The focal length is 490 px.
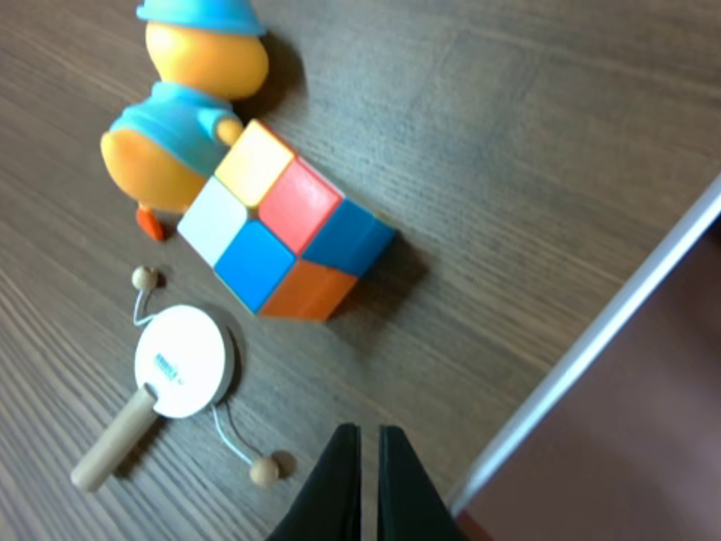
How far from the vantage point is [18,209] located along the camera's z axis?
11.71 inches

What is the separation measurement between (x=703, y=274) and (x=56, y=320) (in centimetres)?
30.3

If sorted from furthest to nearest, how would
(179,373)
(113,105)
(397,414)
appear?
(113,105) → (179,373) → (397,414)

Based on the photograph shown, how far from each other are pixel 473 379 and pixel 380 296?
4.8 centimetres

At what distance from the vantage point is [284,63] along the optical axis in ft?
0.761

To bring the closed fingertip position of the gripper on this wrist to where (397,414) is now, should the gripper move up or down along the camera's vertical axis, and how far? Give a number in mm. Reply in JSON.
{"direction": "down", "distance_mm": 21}

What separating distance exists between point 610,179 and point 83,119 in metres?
0.280

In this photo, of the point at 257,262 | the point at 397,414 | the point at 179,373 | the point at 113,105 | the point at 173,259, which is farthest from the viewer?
the point at 113,105

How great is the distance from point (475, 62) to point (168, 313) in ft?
0.569

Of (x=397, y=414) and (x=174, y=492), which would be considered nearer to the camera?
(x=397, y=414)

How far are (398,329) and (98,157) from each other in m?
0.202

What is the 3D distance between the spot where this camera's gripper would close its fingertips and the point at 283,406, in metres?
0.121

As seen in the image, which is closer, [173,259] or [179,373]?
[179,373]

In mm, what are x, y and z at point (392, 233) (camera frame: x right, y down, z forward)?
(13, -15, 193)

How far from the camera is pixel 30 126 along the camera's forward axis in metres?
0.304

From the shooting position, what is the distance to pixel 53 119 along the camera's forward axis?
296mm

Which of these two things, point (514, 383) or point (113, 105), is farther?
point (113, 105)

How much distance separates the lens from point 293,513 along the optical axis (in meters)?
0.062

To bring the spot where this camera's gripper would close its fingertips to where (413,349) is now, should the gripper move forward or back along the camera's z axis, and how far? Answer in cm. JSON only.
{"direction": "forward", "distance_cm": 9.4}

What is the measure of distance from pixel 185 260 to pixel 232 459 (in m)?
0.096

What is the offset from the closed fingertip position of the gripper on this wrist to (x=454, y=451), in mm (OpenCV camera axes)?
(33, 32, 83)

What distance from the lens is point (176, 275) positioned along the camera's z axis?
0.242 meters

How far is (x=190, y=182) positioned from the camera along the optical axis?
0.671 feet

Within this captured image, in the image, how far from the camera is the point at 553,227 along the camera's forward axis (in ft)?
0.574

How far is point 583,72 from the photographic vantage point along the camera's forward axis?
0.178 metres

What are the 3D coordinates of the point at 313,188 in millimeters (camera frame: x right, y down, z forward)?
(-15, -26, 157)

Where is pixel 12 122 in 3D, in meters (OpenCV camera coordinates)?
(-0.221, -0.094, 0.311)
